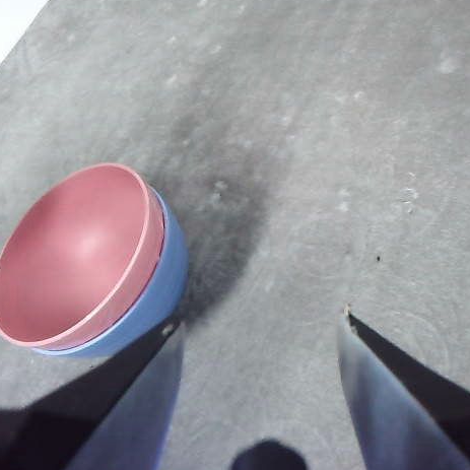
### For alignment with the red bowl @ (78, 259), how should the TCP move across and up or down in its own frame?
left: 16.2 centimeters / down: 9.5 centimeters

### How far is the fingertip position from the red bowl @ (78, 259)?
31.8 centimeters

